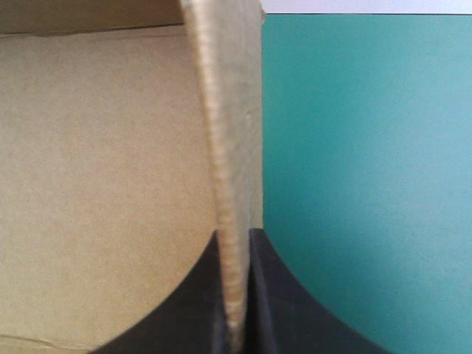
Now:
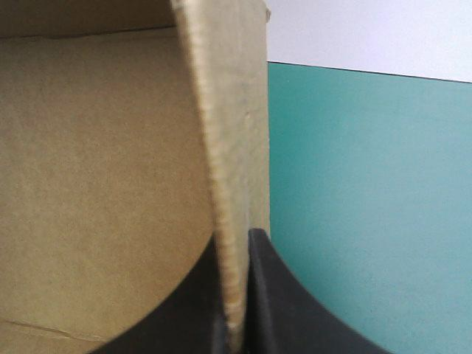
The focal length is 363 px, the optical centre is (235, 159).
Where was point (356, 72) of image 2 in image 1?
[393, 15]
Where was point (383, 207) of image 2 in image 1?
[418, 150]
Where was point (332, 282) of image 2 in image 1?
[363, 223]
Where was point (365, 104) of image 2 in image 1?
[401, 47]
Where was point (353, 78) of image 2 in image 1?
[389, 21]
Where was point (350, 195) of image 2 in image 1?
[384, 140]
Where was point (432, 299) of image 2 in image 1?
[465, 235]
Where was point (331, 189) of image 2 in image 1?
[364, 136]
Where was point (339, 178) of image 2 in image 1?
[373, 125]
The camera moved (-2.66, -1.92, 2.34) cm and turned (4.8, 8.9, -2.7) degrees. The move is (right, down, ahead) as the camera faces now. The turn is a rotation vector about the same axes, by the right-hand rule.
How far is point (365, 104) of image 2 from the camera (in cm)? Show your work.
Match in image 1: (401, 47)
Lens distortion: small
Without the rotation = (401, 47) rotated by (-4.8, -8.9, 2.7) degrees = (338, 91)
Disparity in x = 338 - 365 = -27 px
Pixels from centre = 338 - 235 = 103 px
Depth = (focal length · move right - pixels from centre · move ahead) / disparity = (363 · (-2.66) - 103 · 2.34) / (-27) = (-965.58 - 241.02) / (-27) = -1206.6 / (-27) = 44.7 cm
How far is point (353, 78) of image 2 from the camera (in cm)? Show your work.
Match in image 1: (389, 21)
Lens distortion: small
Without the rotation = (389, 21) rotated by (-4.8, -8.9, 2.7) degrees = (328, 66)
Disparity in x = 328 - 353 = -25 px
Pixels from centre = 328 - 235 = 93 px
Depth = (focal length · move right - pixels from centre · move ahead) / disparity = (363 · (-2.66) - 93 · 2.34) / (-25) = (-965.58 - 217.62) / (-25) = -1183.2 / (-25) = 47.3 cm
